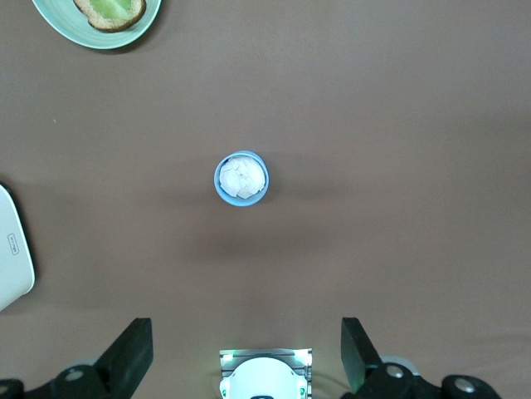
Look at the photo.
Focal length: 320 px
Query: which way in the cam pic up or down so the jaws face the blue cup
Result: Go up.
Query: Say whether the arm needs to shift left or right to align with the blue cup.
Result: Should be left.
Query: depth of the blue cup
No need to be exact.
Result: Close to 19in.
